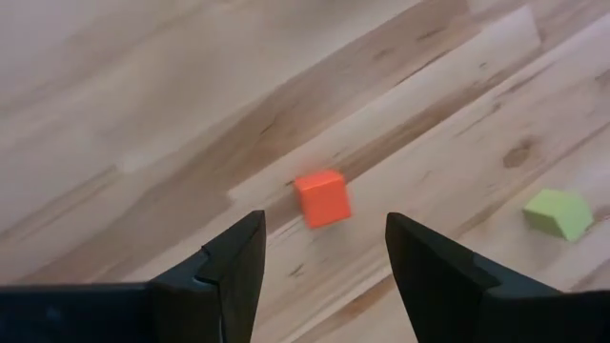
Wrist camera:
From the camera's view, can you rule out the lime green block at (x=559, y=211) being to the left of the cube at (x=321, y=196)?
Yes.
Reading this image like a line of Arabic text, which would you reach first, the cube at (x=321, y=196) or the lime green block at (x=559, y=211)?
The lime green block.
